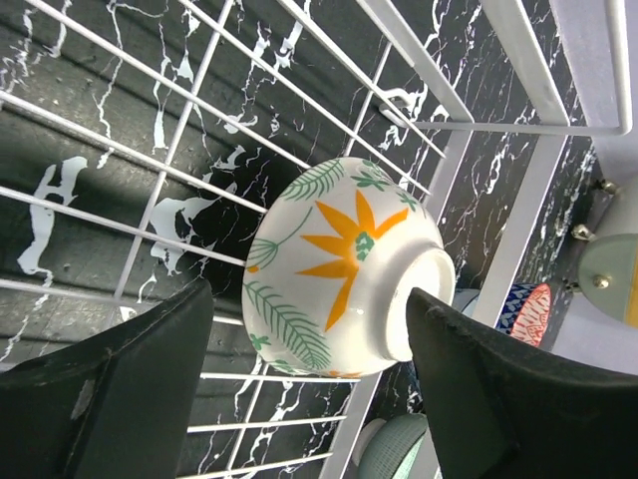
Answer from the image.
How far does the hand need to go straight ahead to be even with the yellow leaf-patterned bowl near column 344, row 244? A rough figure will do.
20 mm
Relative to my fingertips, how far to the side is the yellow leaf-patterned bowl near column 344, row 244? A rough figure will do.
right 15 mm
